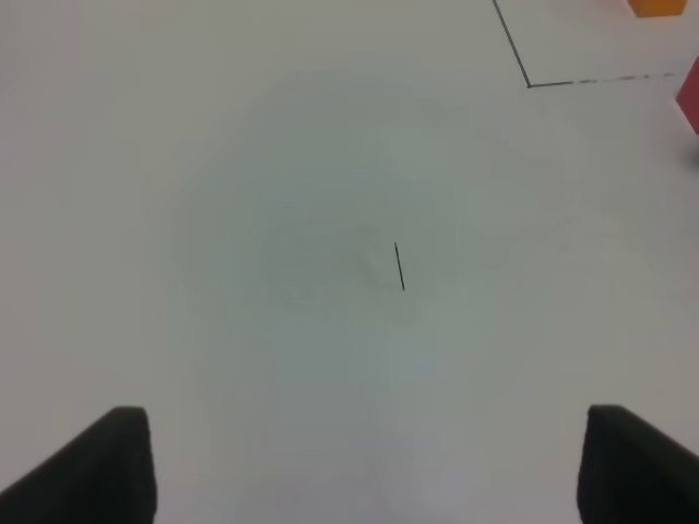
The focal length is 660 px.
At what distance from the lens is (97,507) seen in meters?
0.098

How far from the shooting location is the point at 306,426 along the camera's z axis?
36.2cm

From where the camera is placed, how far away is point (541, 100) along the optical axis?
51.2 centimetres

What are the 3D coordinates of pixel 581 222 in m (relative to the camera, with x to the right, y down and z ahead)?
(0.150, -0.029, 0.441)

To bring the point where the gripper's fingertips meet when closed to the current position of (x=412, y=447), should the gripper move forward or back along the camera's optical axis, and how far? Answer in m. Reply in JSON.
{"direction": "forward", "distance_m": 0.230}

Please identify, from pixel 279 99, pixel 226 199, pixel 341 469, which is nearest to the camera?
pixel 341 469

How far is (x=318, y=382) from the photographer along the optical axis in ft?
1.237

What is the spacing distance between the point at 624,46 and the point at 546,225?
20.9cm

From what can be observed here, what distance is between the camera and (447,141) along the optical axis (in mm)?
489

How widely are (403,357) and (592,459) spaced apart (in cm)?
26.9

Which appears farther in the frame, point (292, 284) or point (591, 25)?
point (591, 25)

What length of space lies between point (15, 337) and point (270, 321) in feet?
0.493

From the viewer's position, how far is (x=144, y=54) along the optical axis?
555 millimetres

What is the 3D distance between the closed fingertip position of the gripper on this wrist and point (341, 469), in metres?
0.237

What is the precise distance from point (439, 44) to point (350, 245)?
8.77 inches

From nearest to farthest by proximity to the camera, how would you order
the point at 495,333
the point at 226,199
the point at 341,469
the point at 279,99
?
the point at 341,469 < the point at 495,333 < the point at 226,199 < the point at 279,99

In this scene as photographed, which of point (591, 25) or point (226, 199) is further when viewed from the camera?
point (591, 25)

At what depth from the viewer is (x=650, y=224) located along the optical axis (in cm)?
44.0

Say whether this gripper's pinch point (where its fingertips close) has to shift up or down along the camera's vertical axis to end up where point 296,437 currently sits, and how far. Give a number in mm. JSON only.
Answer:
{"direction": "down", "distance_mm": 62}

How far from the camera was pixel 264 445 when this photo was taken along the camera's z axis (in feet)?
1.167

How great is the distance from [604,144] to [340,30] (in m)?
0.241

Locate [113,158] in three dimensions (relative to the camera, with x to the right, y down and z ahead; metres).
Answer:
(-0.176, -0.078, 0.484)

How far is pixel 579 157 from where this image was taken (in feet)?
1.561

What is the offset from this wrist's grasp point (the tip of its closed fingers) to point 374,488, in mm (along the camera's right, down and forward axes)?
(6, 84, 217)

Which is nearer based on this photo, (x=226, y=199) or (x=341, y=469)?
(x=341, y=469)

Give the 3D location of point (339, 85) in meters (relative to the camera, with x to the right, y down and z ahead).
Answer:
(-0.013, -0.144, 0.528)

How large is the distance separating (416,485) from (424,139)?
0.839ft
